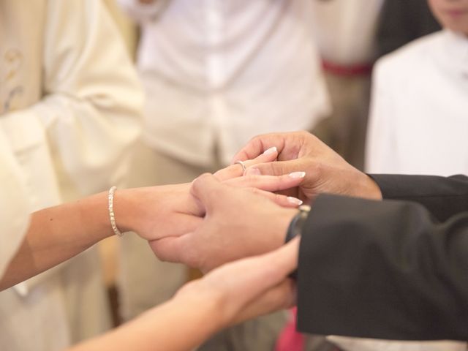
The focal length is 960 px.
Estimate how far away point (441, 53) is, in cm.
117.4
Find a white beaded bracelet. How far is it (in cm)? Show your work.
Pixel: (112, 211)
Opposite edges: (110, 188), (117, 235)
Size in the image = √((117 − 110)² + (235 − 188)²) = 48 px
Real size ≈ 4.6 cm
Distance from the camera = focal length × real size ÷ size in the image = 960 × 4.6 ÷ 48 = 92.0 cm
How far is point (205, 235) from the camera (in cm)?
83.7
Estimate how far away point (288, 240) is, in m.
0.804
